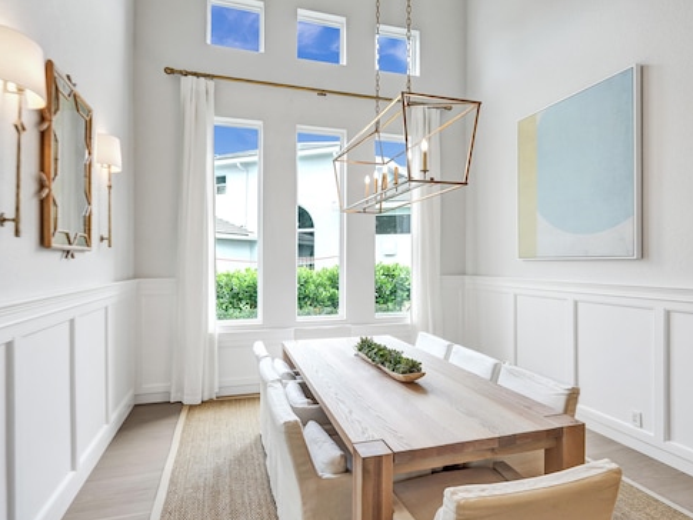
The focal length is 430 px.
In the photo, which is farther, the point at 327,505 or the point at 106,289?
the point at 106,289

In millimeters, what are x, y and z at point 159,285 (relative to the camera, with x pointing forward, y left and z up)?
(4099, 1704, -233)

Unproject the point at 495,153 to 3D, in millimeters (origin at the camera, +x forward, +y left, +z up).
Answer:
(4447, -1556, 1107)

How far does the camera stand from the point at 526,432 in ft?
4.90

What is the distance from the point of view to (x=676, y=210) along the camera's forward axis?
8.43 ft

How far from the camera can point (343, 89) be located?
459 cm

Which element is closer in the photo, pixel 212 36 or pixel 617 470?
pixel 617 470

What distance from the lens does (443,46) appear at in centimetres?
494

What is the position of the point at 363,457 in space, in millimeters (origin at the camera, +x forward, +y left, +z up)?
(1327, -56, -612)

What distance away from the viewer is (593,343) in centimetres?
315

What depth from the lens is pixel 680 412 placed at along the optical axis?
98.7 inches

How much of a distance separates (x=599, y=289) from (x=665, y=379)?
735mm

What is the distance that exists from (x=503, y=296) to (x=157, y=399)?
11.2 ft

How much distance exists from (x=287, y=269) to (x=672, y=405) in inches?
130

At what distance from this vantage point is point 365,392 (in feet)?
6.46

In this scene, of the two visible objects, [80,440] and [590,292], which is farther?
[590,292]

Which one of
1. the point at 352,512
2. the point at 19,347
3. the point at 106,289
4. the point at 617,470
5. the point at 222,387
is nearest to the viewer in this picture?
the point at 617,470

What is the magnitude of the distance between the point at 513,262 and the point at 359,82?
96.9 inches

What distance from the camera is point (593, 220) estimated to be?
3127 mm

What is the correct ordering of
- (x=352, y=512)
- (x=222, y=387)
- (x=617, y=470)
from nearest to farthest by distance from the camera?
(x=617, y=470), (x=352, y=512), (x=222, y=387)

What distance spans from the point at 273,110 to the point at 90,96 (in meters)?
1.79

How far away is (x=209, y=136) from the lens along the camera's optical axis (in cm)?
415

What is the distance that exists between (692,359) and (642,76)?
1858mm
